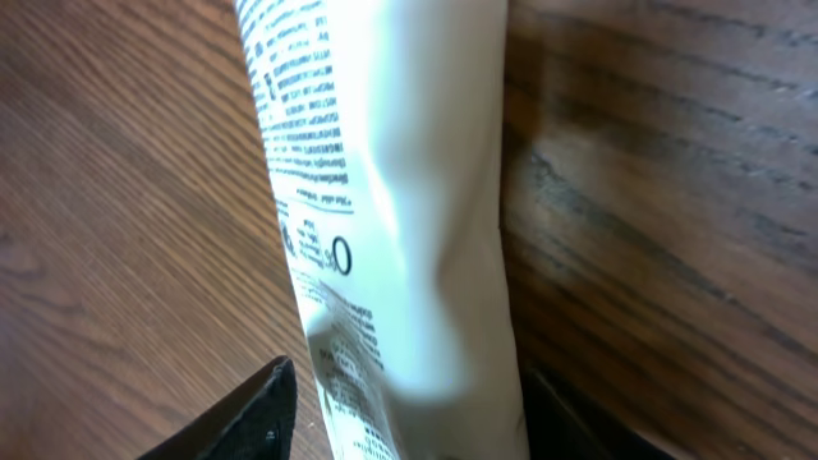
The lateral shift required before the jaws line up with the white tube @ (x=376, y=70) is 0.4 cm to the left.
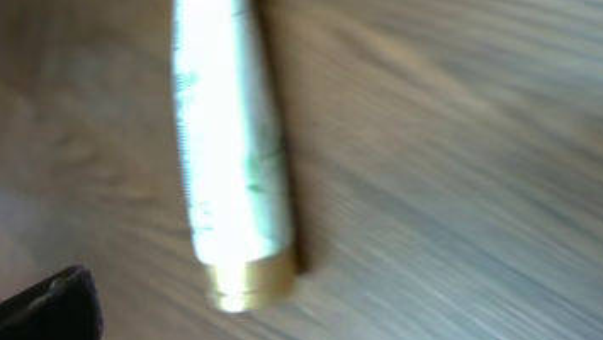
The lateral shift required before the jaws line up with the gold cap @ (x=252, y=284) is 5.7 cm to the left.
